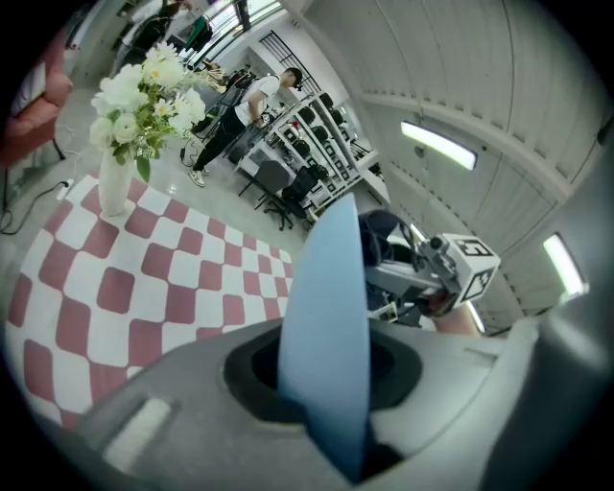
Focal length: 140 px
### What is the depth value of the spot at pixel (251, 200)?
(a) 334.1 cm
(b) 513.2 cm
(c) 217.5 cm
c

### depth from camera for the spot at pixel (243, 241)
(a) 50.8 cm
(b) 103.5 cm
a

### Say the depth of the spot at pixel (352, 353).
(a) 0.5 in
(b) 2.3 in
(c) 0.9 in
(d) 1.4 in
b

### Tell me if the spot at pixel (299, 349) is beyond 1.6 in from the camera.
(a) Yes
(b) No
a

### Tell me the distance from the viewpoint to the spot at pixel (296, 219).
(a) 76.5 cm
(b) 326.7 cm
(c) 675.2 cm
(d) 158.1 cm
b

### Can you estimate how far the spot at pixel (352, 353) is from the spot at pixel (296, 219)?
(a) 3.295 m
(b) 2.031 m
a

